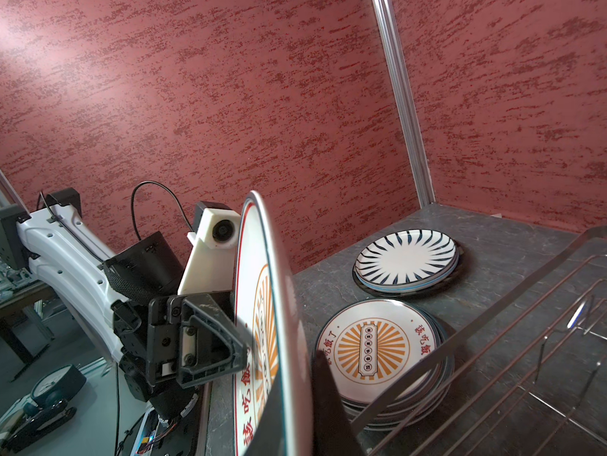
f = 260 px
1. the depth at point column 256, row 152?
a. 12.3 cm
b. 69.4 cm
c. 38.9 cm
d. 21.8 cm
b
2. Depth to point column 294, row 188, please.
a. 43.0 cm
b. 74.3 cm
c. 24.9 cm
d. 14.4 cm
b
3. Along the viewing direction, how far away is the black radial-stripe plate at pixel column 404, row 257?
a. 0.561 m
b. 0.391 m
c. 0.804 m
a
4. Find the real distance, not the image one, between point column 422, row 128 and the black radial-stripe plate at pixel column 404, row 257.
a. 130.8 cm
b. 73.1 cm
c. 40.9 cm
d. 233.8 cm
c
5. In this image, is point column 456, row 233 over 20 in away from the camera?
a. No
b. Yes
b
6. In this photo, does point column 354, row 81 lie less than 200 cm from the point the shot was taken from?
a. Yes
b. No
a
